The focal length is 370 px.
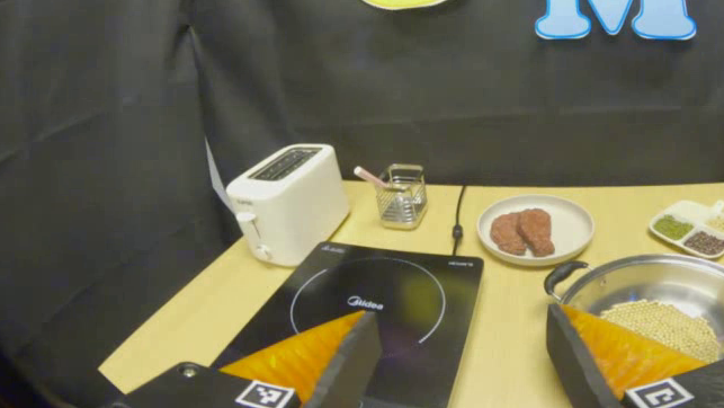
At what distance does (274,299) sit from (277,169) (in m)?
0.276

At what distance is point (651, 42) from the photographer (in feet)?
1.618

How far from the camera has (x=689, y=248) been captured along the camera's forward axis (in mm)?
422

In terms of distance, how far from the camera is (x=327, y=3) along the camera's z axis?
0.745 meters

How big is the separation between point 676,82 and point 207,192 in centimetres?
128.5

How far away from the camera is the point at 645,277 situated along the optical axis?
37.9 cm

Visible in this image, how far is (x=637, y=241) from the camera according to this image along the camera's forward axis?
0.512 meters

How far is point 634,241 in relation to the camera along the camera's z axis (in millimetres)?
518

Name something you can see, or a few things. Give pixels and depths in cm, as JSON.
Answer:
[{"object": "small loop handle", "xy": [563, 273], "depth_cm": 40.0}]

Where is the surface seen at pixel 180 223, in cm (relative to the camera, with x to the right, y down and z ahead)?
(-54.3, 8.9, 97.3)

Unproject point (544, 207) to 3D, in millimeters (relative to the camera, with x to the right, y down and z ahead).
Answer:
(367, 19, 668)

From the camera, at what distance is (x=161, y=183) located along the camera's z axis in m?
0.911

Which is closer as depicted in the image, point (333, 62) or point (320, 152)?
point (320, 152)

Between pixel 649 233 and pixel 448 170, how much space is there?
1.627 ft

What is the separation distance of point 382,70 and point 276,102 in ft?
1.086

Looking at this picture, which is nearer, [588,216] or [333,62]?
[588,216]

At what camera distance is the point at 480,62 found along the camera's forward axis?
26.82 inches

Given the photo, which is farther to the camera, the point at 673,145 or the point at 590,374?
the point at 673,145
